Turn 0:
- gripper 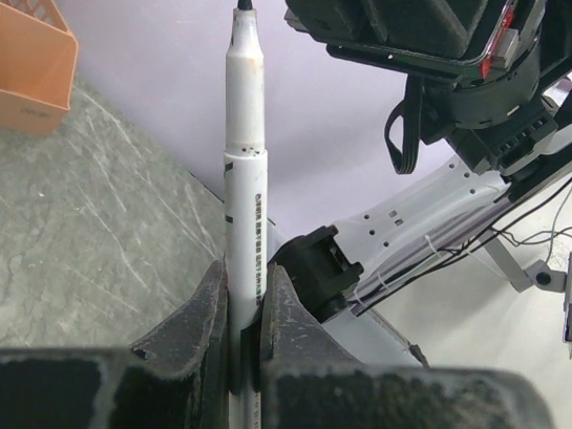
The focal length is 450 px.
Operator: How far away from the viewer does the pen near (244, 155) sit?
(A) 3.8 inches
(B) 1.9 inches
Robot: (A) 3.8 inches
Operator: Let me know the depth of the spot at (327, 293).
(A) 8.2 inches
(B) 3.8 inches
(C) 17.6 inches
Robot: (C) 17.6 inches
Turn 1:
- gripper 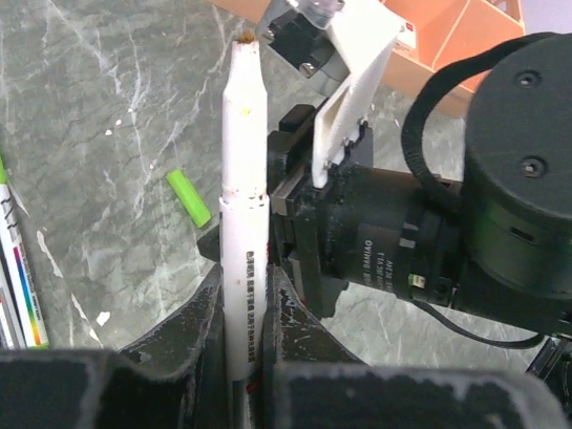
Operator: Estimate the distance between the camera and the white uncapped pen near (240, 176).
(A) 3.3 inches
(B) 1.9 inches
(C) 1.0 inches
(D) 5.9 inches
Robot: (A) 3.3 inches
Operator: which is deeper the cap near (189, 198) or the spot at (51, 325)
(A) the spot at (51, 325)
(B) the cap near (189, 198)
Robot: (B) the cap near (189, 198)
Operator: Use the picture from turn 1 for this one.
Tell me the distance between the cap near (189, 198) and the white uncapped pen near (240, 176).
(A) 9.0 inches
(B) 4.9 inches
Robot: (A) 9.0 inches
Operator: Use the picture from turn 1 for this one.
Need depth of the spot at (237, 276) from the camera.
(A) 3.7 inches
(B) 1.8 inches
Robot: (A) 3.7 inches
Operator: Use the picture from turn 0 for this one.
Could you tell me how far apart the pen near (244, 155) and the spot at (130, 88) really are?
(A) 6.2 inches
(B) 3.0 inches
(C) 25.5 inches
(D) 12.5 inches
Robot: (C) 25.5 inches
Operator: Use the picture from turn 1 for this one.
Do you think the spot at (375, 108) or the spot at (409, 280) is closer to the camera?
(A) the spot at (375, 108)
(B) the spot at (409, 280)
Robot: (B) the spot at (409, 280)
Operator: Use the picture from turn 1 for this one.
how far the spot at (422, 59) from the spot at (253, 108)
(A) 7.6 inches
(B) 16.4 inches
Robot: (B) 16.4 inches
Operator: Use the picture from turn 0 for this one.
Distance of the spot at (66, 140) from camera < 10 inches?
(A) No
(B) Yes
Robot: (A) No
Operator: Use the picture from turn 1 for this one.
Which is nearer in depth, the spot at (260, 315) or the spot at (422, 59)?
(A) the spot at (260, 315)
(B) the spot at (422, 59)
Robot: (A) the spot at (260, 315)
